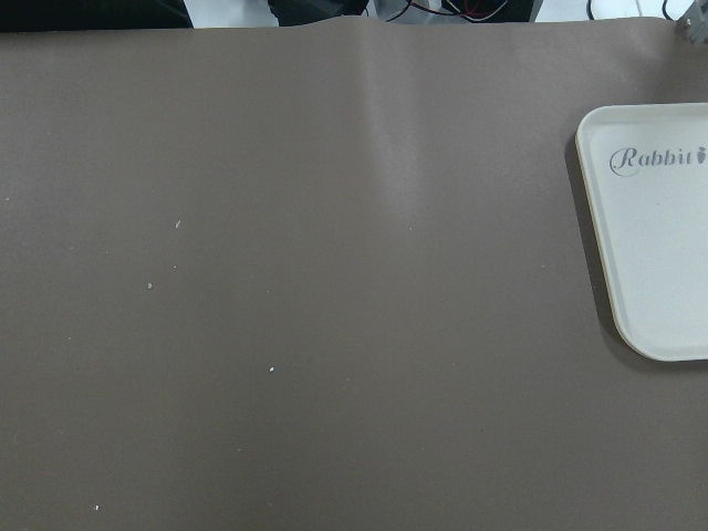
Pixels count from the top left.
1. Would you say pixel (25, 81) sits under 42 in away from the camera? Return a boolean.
true
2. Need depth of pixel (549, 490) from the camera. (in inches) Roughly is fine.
14
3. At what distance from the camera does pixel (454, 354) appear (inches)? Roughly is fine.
15
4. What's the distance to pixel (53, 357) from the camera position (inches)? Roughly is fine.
15
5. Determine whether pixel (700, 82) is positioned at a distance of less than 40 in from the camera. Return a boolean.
true
